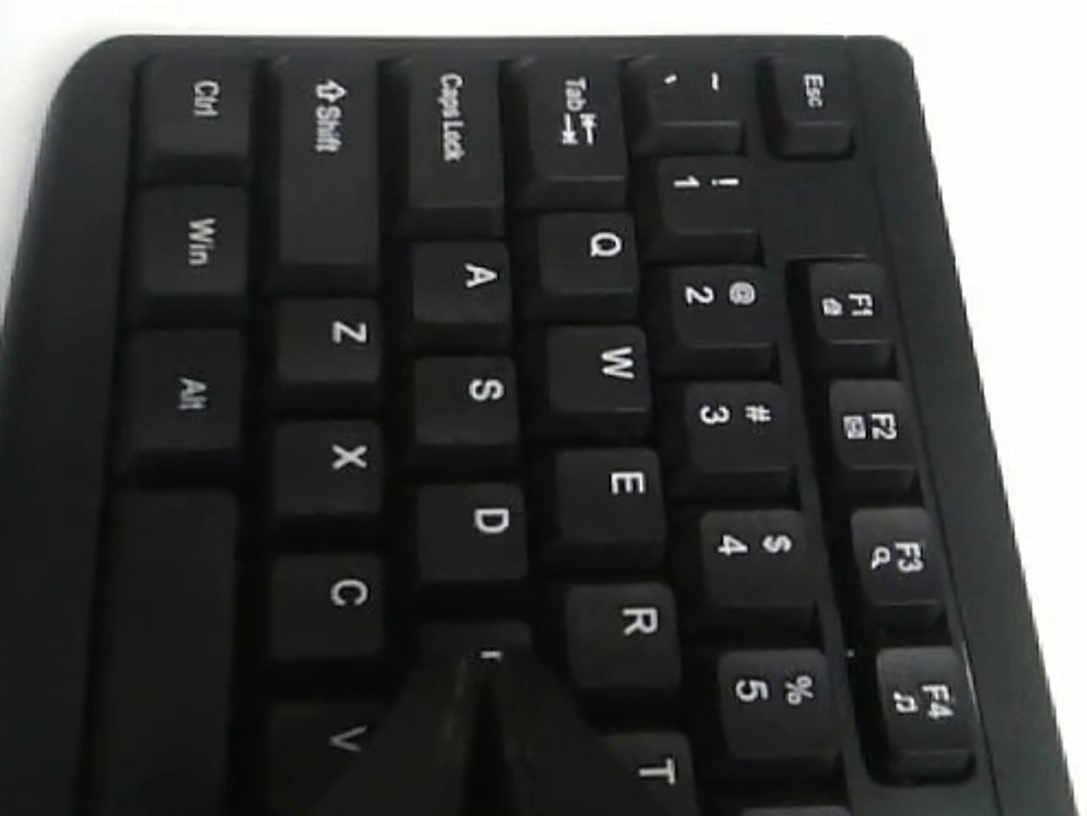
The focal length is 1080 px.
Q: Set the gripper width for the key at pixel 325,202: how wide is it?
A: approximately 1.5 centimetres
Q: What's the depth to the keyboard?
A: approximately 15.3 centimetres
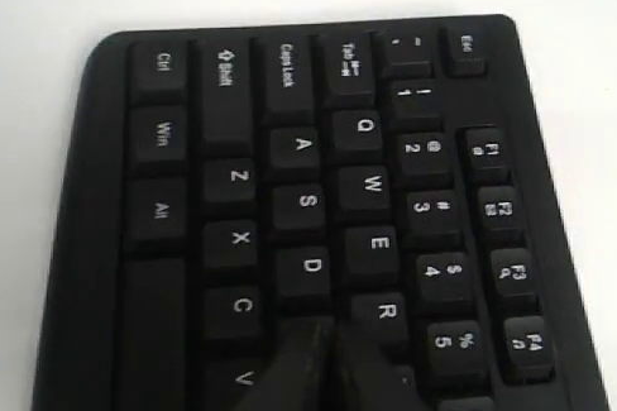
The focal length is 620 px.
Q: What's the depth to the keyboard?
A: approximately 17.7 centimetres
